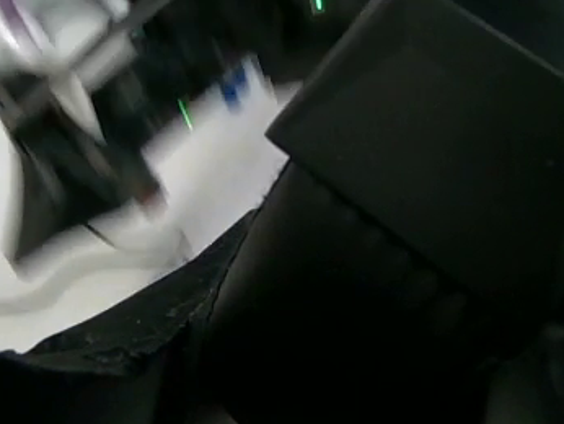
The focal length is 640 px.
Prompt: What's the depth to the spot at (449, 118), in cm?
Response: It's about 6.5 cm away.

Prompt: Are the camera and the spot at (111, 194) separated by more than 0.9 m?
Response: No

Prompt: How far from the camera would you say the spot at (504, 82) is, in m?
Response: 0.062 m from the camera.

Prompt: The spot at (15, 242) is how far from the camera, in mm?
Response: It's 406 mm away.

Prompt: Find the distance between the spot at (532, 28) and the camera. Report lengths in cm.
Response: About 6.1 cm.

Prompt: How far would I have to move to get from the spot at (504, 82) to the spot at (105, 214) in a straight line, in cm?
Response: Somewhere around 35.1 cm.

